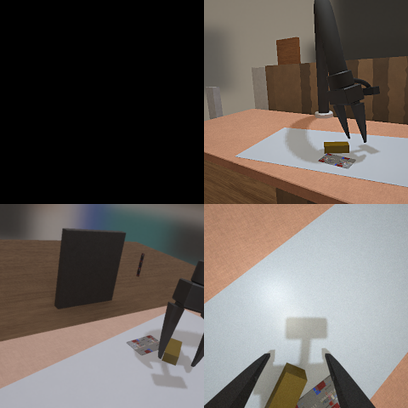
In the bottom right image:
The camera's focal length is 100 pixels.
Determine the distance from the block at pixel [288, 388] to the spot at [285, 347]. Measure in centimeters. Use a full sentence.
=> From the block at pixel [288, 388] to the spot at [285, 347] it is 4.8 cm.
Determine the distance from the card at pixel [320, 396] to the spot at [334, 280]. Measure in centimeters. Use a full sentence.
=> From the card at pixel [320, 396] to the spot at [334, 280] it is 18.6 cm.
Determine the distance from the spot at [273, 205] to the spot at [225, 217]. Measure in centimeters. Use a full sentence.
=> From the spot at [273, 205] to the spot at [225, 217] it is 7.1 cm.
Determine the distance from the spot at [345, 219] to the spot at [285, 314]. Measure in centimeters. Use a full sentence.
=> From the spot at [345, 219] to the spot at [285, 314] it is 19.3 cm.
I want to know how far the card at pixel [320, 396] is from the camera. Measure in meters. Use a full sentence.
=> Seen from the camera, the card at pixel [320, 396] lies at a depth of 0.153 m.
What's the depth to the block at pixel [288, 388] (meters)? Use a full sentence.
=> Measured from the camera, the block at pixel [288, 388] is 0.124 m away.
